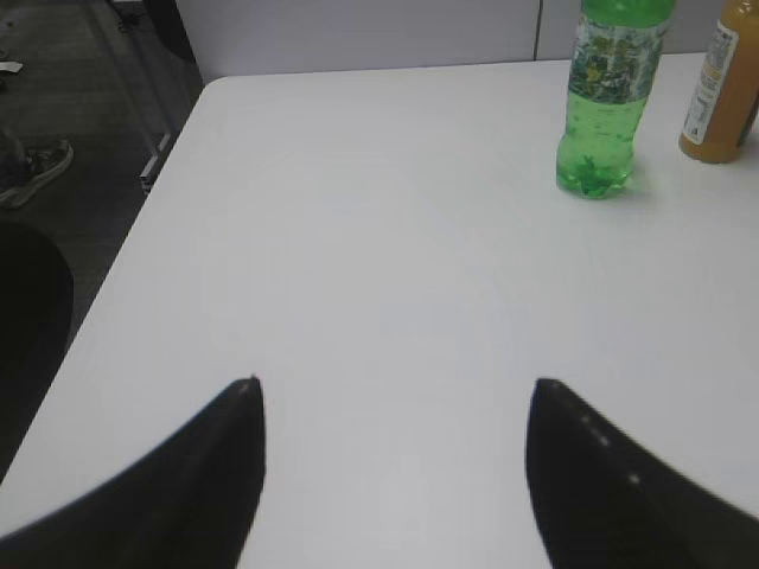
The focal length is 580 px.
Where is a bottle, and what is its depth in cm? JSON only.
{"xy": [620, 32], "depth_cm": 36.5}
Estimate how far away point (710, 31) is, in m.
0.602
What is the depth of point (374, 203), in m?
0.475
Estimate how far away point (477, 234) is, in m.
0.445
